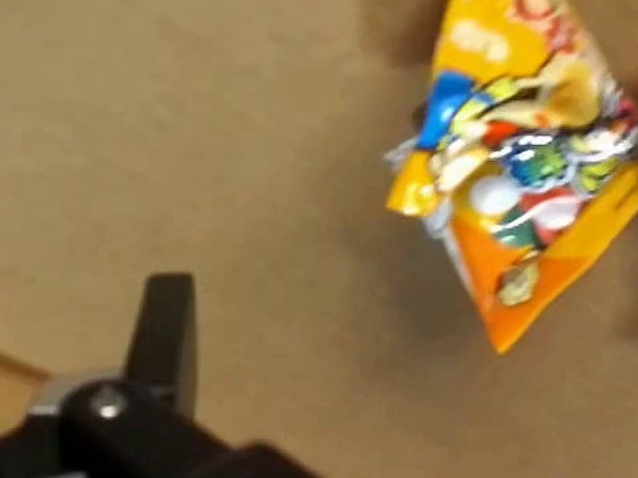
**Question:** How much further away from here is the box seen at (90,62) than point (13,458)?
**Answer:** 0.151 m

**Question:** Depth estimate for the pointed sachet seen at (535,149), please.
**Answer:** 0.265 m

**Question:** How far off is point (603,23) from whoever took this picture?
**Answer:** 0.296 m

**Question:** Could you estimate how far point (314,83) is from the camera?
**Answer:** 0.283 m

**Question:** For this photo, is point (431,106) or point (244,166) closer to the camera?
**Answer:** point (431,106)

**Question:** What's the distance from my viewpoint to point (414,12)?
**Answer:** 0.279 m

